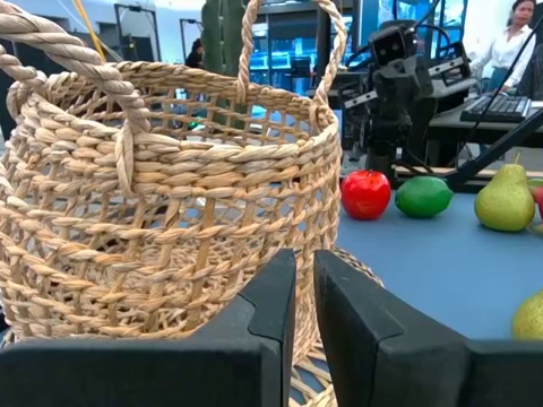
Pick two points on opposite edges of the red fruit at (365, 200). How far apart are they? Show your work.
Physical size ≈ 7.8 cm
Opposite edges: (365, 171), (365, 219)
Apparent size = 219 − 171 = 48 px
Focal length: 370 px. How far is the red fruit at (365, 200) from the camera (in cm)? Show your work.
Distance from the camera = focal length × physical size / apparent size = 370 × 7.8 / 48 = 60.1 cm
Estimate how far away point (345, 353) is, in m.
0.078
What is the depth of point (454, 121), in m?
1.011
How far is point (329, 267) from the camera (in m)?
0.092
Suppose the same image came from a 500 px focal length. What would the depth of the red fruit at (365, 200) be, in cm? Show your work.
Distance from the camera = focal length × physical size / apparent size = 500 × 7.8 / 48 = 81.2 cm
